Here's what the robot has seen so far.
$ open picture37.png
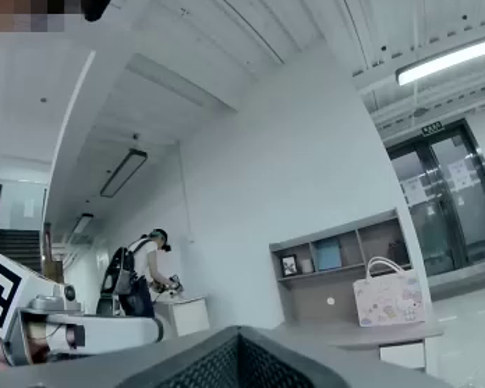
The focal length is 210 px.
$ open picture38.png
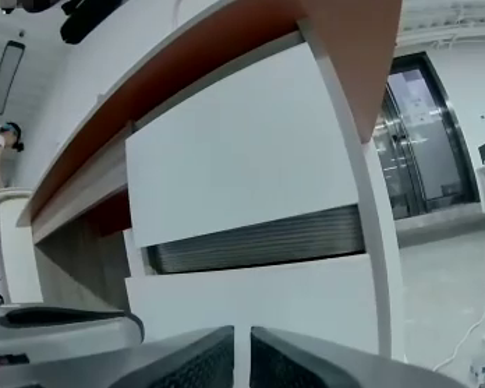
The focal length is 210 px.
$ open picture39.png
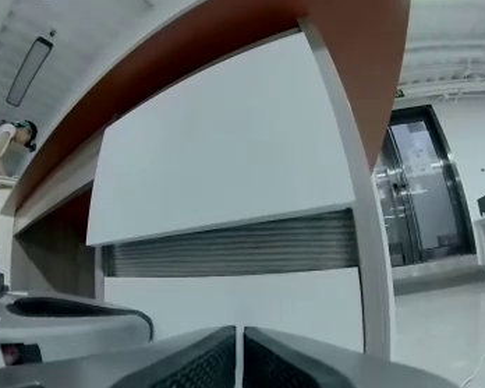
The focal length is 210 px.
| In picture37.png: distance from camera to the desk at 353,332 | 0.86 m. |
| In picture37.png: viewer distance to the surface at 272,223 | 1.63 m. |
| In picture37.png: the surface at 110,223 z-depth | 3.80 m. |
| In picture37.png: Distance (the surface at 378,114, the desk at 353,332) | 2.80 m. |
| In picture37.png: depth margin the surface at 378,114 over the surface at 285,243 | 1.12 m. |
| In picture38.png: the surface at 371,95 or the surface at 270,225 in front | The surface at 270,225. |
